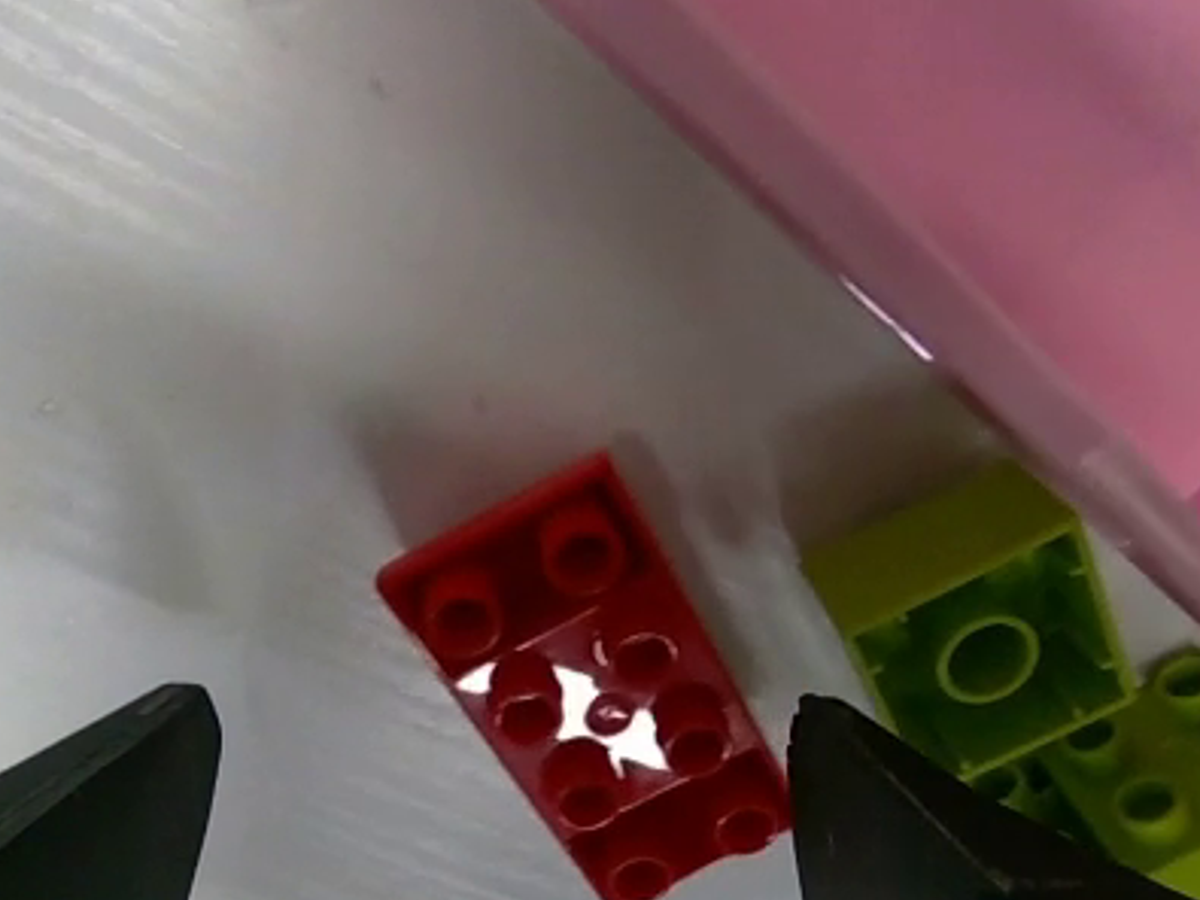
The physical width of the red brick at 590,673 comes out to 3 cm.
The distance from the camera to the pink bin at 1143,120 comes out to 14 cm.
